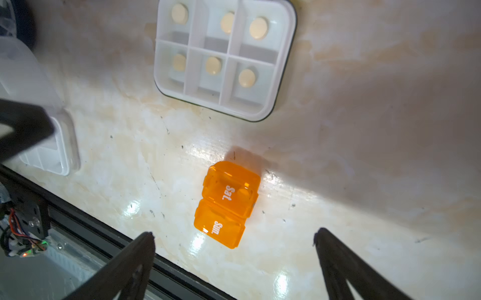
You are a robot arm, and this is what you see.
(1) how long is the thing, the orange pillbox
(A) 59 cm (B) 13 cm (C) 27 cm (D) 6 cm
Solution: D
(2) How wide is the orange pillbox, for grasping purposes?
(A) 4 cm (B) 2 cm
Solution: A
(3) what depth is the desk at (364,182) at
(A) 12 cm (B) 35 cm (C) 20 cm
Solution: A
